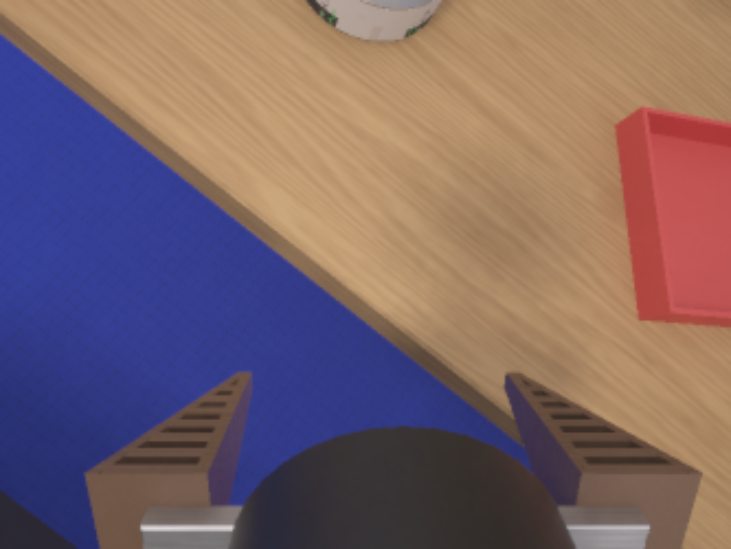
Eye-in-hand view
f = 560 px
the surface at (422,304) → the surface at (102,365) length = 28.5 inches
nearest to cam (the surface at (481,323)|the surface at (102,365)) = the surface at (481,323)
camera-nearest of the surface at (422,304) and the surface at (264,247) = the surface at (422,304)
